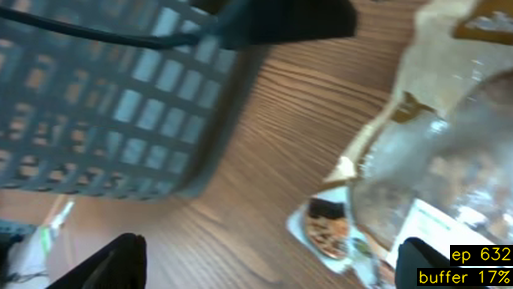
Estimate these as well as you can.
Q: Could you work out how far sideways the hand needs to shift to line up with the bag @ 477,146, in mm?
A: 111 mm to the right
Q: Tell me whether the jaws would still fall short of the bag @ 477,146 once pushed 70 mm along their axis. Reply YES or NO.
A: YES
